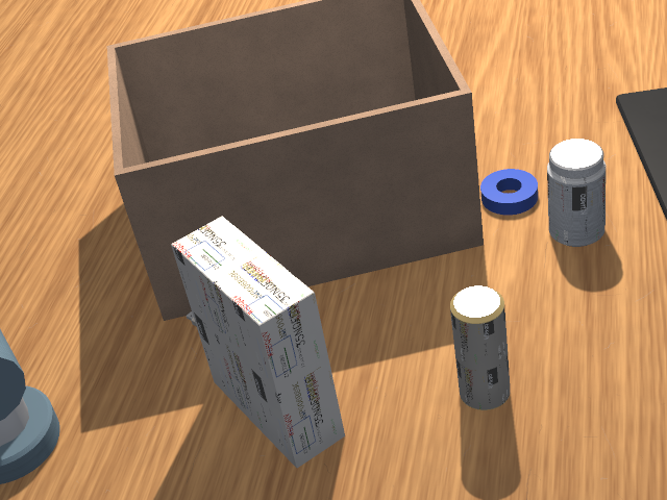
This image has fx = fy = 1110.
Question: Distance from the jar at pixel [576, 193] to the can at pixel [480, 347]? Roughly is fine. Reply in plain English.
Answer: Estimated: 0.3 m.

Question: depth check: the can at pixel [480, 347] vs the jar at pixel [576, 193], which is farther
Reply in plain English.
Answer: The jar, it's more distant.

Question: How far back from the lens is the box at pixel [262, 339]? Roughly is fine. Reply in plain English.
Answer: It's about 1.0 m away.

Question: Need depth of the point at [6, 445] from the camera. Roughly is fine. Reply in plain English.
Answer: The camera is 1.2 m from the point at [6, 445].

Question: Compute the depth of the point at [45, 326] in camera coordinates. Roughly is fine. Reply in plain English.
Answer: 1.4 m or so.

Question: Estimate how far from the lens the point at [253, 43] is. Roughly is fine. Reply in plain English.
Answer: About 1.5 m from the camera.

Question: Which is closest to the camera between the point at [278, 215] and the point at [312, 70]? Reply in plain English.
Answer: It's the point at [278, 215].

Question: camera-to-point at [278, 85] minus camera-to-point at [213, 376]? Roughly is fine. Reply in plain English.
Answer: It's 0.3 m deeper.

